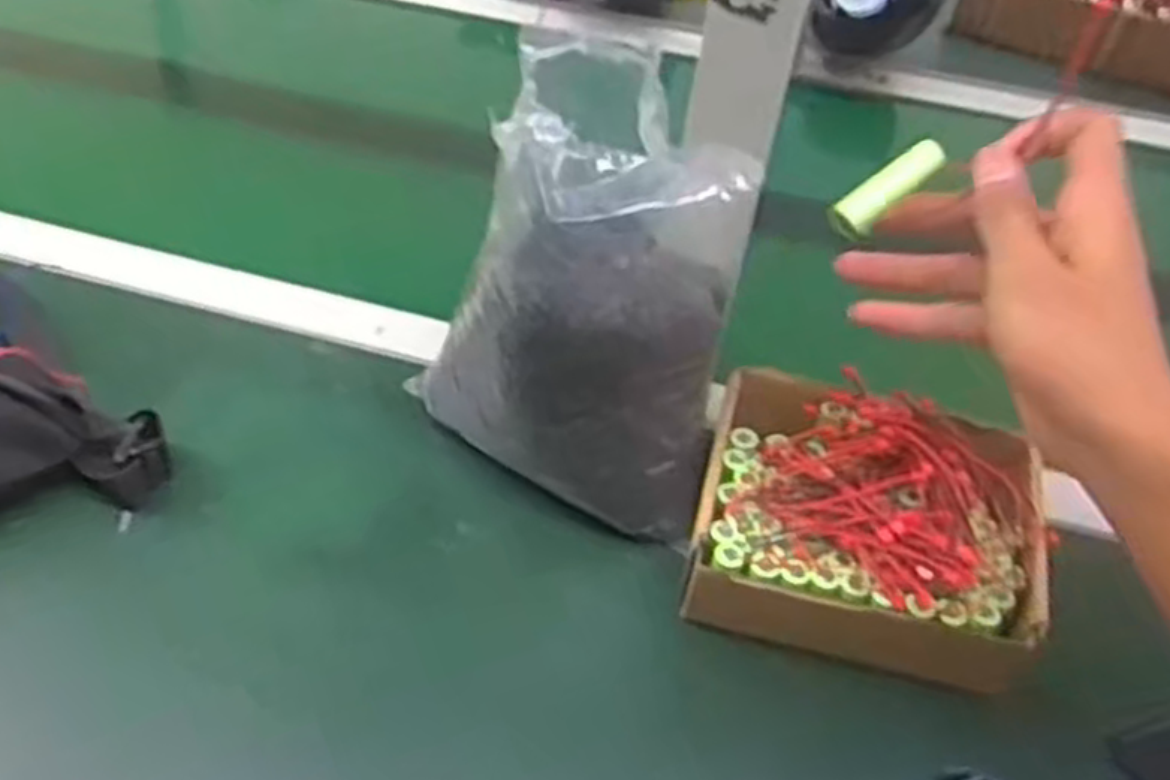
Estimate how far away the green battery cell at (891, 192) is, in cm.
45.5
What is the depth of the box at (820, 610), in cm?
55.7
